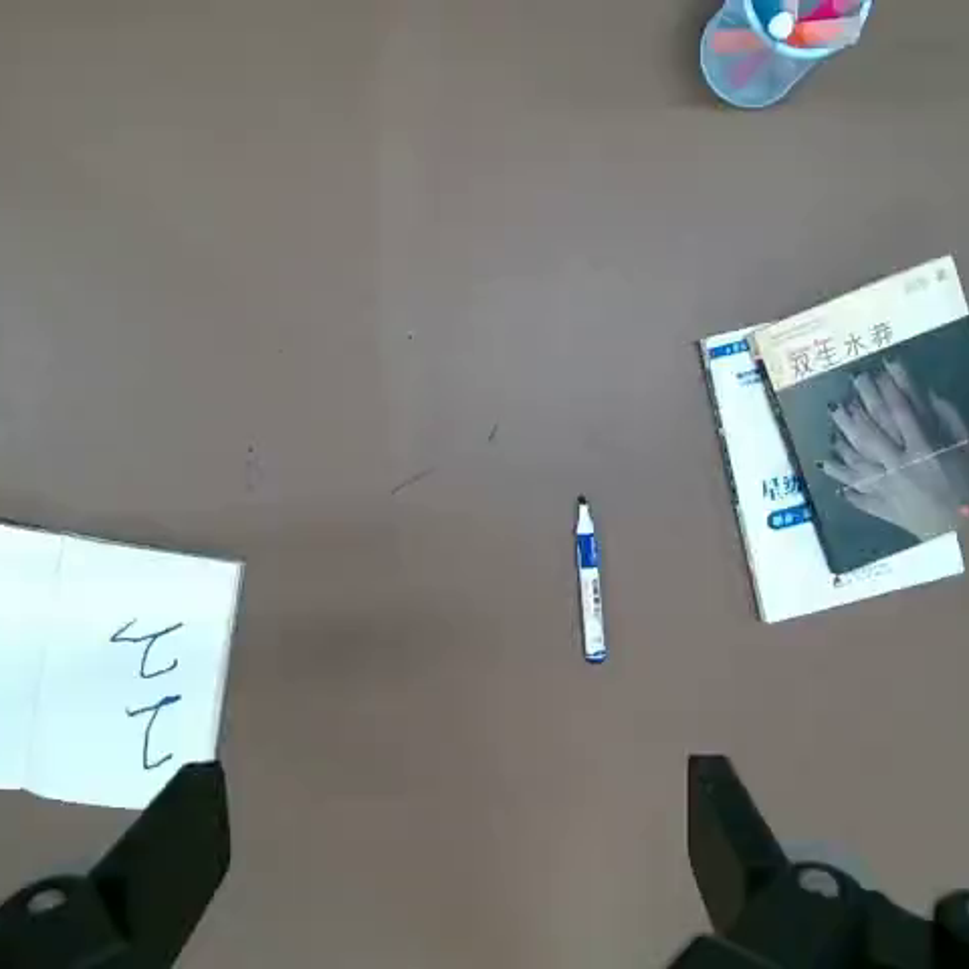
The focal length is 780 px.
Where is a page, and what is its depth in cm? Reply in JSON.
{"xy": [138, 644], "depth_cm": 61.7}
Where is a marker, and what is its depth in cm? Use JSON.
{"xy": [588, 546], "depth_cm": 63.5}
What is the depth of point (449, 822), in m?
0.65
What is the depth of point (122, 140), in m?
0.60
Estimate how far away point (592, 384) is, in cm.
62.7
